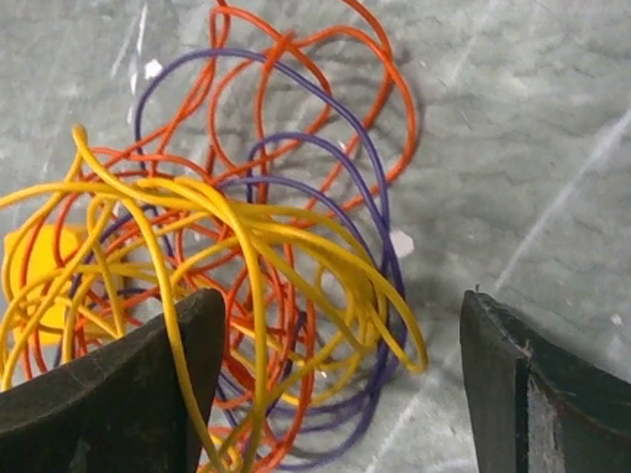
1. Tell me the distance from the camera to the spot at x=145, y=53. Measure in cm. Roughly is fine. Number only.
22
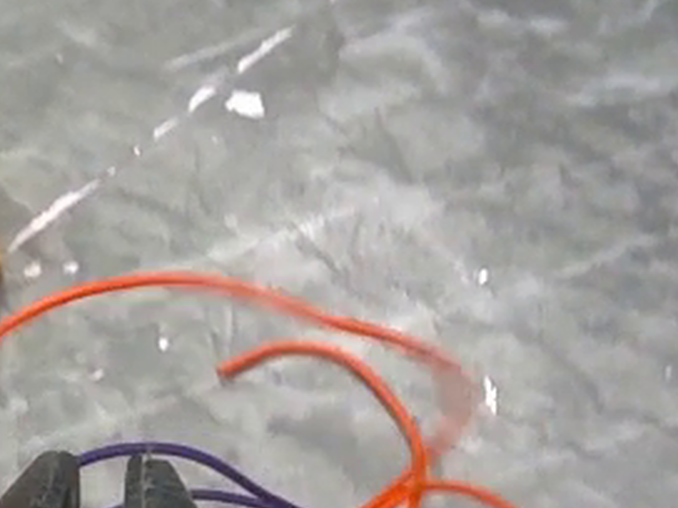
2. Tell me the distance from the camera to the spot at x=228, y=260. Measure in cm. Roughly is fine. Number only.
23
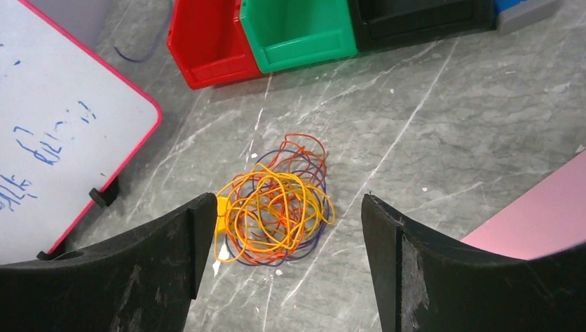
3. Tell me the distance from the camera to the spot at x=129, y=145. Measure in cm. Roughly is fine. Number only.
44
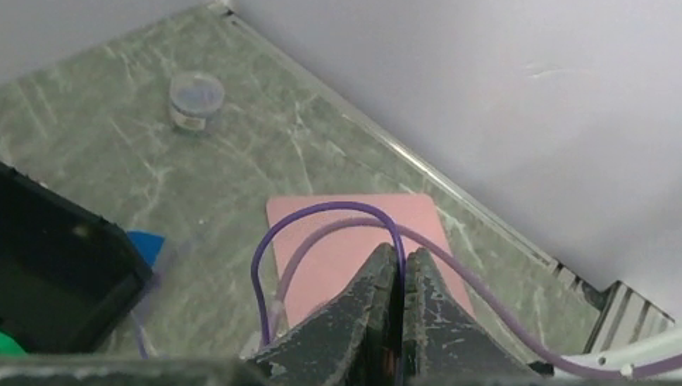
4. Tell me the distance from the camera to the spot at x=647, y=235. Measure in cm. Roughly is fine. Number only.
73
